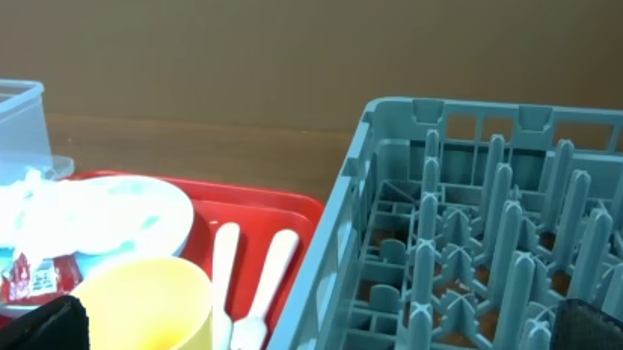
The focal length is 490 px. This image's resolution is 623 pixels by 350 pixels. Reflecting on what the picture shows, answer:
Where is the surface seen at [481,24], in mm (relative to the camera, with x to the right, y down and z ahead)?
(195, -172, 544)

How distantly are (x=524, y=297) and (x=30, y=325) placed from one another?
0.840 ft

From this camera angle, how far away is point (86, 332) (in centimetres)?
9.8

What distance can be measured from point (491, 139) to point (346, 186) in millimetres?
205

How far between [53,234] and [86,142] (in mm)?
260

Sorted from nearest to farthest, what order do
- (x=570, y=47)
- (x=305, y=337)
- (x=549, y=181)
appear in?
(x=305, y=337) → (x=549, y=181) → (x=570, y=47)

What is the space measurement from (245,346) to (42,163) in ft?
1.162

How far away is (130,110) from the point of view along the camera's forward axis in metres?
0.701

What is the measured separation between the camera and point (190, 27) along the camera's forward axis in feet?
2.034

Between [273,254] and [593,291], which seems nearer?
[593,291]

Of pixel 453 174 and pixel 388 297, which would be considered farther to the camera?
pixel 453 174

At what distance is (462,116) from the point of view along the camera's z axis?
464 mm

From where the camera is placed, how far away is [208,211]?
47.5cm

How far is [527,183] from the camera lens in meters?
0.465

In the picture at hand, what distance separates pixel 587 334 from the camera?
0.277 feet

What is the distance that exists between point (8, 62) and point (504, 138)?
0.684 m

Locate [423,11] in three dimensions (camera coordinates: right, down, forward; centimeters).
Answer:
(12.9, -18.9, 55.1)

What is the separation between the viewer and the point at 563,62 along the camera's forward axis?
1.787 feet

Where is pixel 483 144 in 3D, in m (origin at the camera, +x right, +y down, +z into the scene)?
(0.162, -0.029, 0.457)

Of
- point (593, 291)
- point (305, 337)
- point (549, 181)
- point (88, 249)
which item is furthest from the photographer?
point (549, 181)

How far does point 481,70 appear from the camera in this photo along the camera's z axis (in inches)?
22.40

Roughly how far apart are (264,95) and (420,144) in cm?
25.0

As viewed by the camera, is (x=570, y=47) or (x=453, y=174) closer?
(x=453, y=174)
